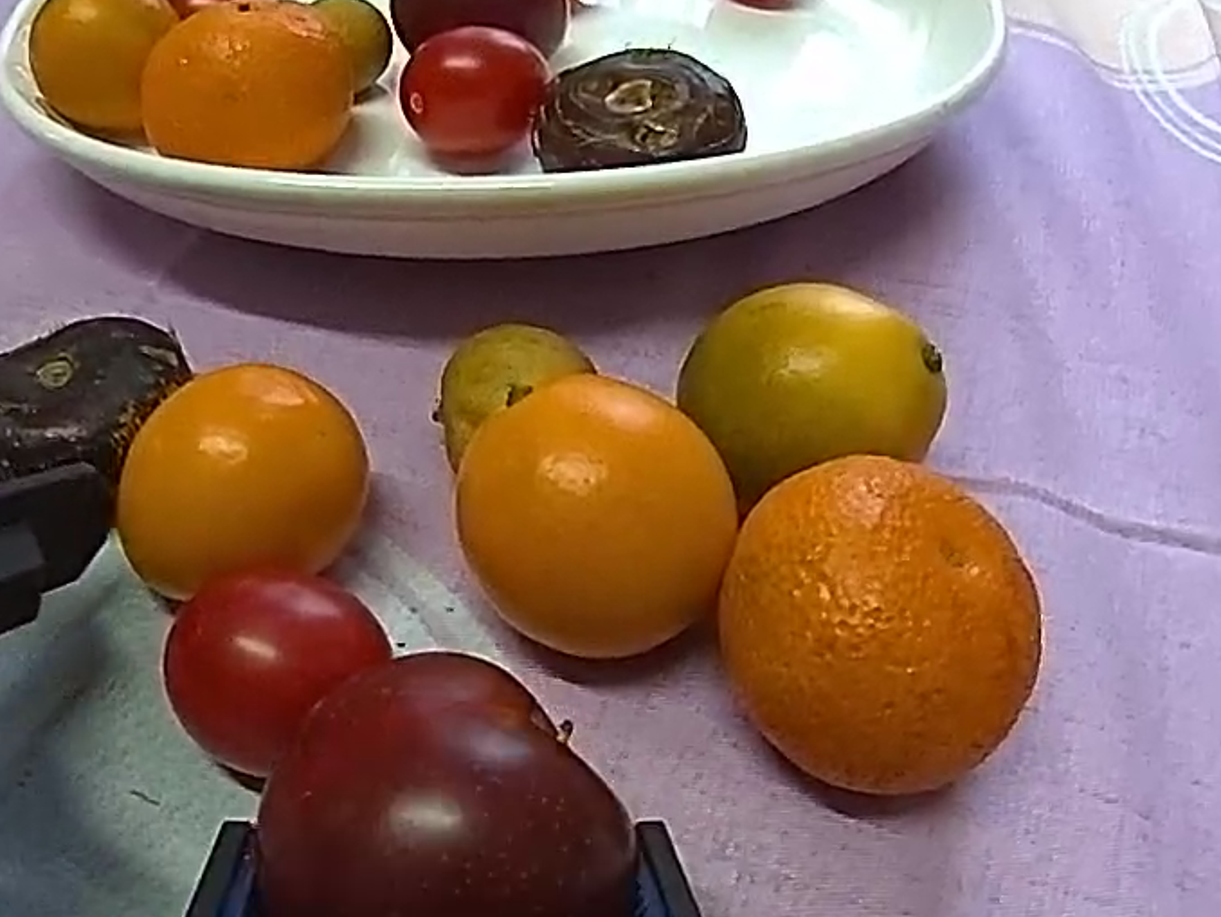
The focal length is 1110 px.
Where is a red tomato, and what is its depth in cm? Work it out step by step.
Location: (256, 651)
Edge pixels: (185, 728), (336, 584)
Apparent span = √((336 - 185)² + (728 - 584)²) = 209 px
Physical span ≈ 2.7 cm
Distance from the camera = focal length · physical span / apparent span = 1110 · 2.7 / 209 = 14.3 cm
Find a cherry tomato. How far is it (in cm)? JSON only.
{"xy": [476, 81], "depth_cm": 21.1}
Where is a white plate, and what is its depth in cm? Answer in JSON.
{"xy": [847, 72], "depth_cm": 25.1}
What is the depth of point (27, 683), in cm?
16.4
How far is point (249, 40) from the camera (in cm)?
20.4
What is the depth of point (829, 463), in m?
0.140
